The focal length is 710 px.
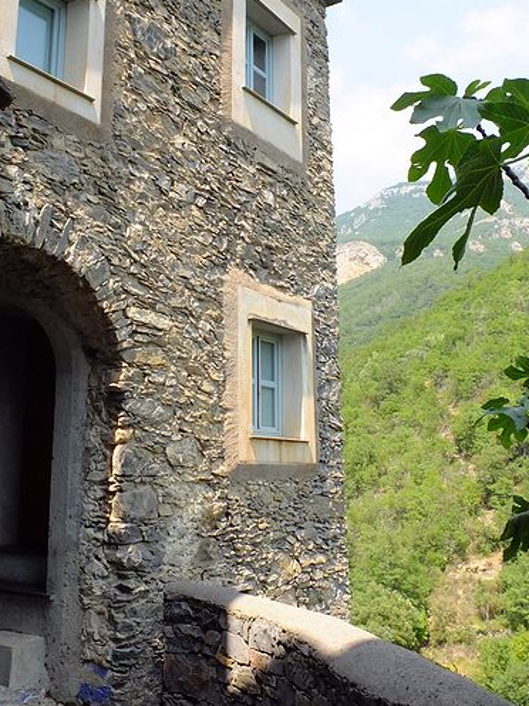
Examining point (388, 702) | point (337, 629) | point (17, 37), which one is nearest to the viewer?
point (388, 702)

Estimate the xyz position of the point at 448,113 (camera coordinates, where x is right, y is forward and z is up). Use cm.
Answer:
(37, 143, 48)

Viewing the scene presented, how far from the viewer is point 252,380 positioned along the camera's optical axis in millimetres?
5839

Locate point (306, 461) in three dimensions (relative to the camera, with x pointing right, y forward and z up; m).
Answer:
(0.36, 6.30, -0.94)

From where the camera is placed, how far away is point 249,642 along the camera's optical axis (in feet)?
13.0

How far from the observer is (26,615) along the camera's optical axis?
183 inches

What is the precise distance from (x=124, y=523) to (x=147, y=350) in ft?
3.63

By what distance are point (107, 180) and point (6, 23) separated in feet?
3.59

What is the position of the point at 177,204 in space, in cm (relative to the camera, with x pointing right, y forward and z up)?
(-64, 513, 109)

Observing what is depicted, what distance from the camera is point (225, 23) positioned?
19.4ft

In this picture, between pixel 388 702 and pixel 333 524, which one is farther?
pixel 333 524

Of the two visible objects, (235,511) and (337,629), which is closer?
(337,629)

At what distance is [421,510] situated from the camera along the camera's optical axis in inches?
735

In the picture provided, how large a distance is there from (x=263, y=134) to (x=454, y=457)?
15.8 metres

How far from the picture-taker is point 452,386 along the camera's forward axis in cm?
2241

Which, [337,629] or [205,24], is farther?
[205,24]

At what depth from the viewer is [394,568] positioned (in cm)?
1737

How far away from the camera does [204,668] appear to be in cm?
427

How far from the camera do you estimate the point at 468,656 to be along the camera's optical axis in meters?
14.8

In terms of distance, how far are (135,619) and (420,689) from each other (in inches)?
87.2

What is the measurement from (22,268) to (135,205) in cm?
95

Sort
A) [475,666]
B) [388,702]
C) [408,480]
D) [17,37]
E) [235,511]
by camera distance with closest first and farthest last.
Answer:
[388,702], [17,37], [235,511], [475,666], [408,480]

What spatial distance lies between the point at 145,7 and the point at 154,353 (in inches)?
102
